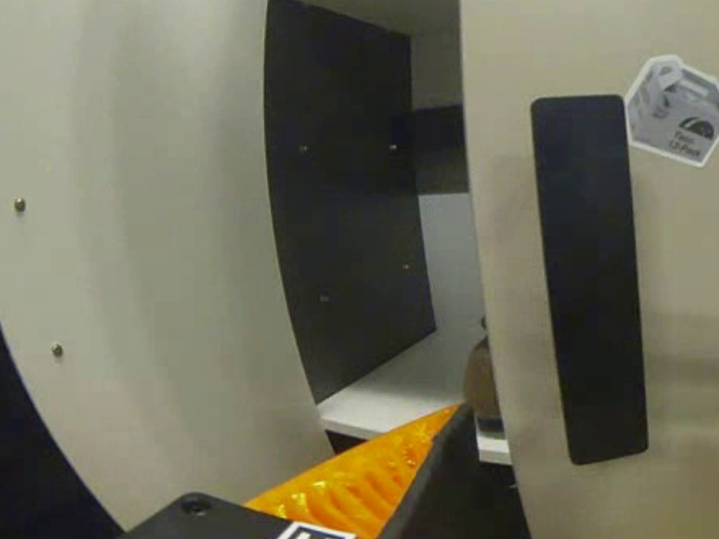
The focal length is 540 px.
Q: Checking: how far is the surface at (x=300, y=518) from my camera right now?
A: approx. 4.0 in
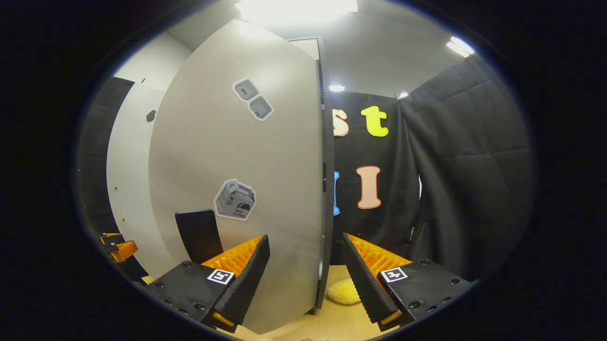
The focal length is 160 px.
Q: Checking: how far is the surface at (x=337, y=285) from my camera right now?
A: approx. 18.0 in
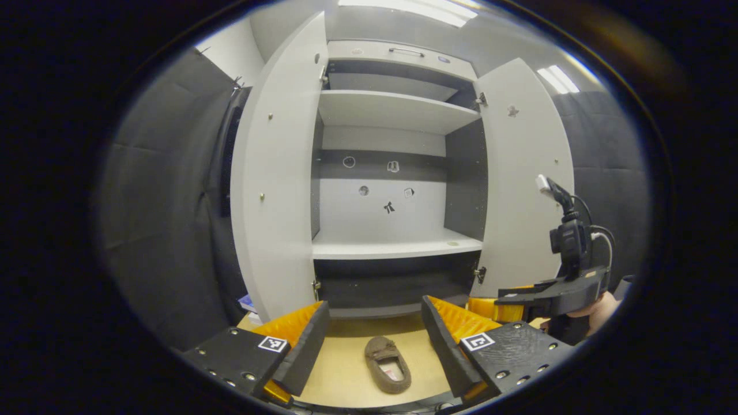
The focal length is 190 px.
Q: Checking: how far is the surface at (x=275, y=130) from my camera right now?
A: approx. 6.9 in
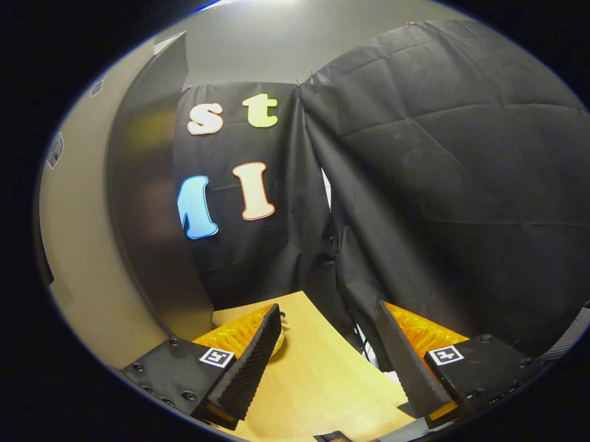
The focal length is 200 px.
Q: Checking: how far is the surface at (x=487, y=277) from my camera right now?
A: approx. 12.7 in
